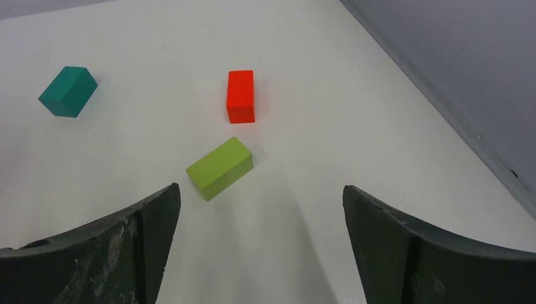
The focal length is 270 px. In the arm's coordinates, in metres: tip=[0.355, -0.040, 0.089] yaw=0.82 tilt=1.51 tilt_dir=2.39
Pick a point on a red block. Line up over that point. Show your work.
Red block: pixel (241, 87)
Where the gripper would land: (266, 238)
Gap right in the image: about -0.023 m
Gap up in the image: about 0.139 m
Image right, in the arm's axes = (cos(yaw), sin(yaw)) = (cos(0.82), sin(0.82)) = (0.682, 0.731)
Image up, in the arm's axes = (-sin(yaw), cos(yaw)) = (-0.731, 0.682)
Move = gap right * image right + gap up * image up = -0.023 * (0.682, 0.731) + 0.139 * (-0.731, 0.682) = (-0.117, 0.078) m
Target = tip + move = (0.355, -0.040) + (-0.117, 0.078) = (0.238, 0.038) m
Distance to move = sqrt((-0.117)^2 + 0.078^2) = 0.141 m
Lined up before the move (within 0.02 m)? 0.141 >= 0.02, so no
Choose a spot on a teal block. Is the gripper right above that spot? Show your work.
Teal block: pixel (66, 95)
Where the gripper would land: (266, 238)
Gap right in the image: about -0.198 m
Gap up in the image: about 0.136 m
Image right, in the arm's axes = (cos(yaw), sin(yaw)) = (cos(0.82), sin(0.82)) = (0.682, 0.731)
Image up, in the arm's axes = (-sin(yaw), cos(yaw)) = (-0.731, 0.682)
Move = gap right * image right + gap up * image up = -0.198 * (0.682, 0.731) + 0.136 * (-0.731, 0.682) = (-0.234, -0.052) m
Target = tip + move = (0.355, -0.040) + (-0.234, -0.052) = (0.121, -0.092) m
Distance to move = sqrt((-0.234)^2 + (-0.052)^2) = 0.240 m
Lined up (within 0.02 m)? 0.240 >= 0.02, so no
